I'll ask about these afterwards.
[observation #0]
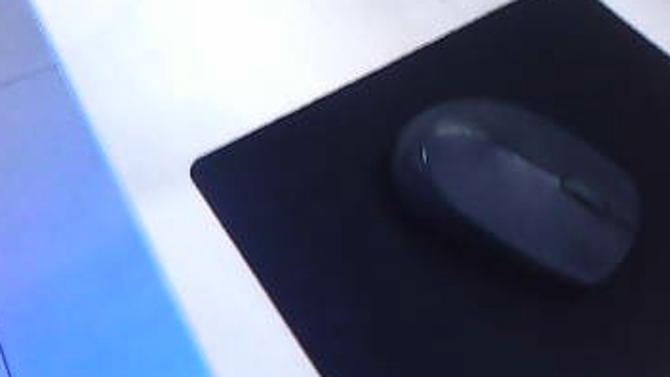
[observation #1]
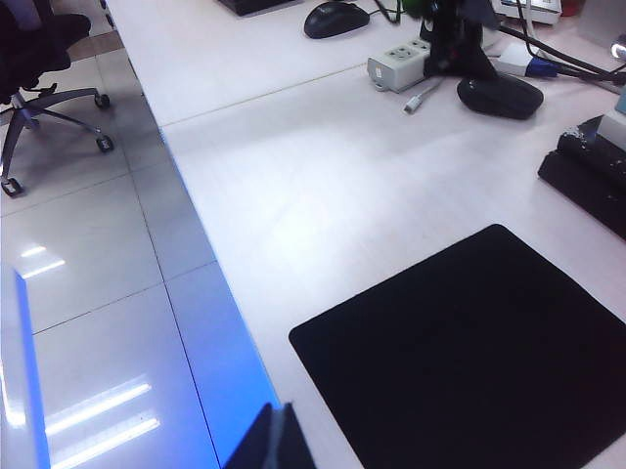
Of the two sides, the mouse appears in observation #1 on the right.
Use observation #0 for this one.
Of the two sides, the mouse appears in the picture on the right.
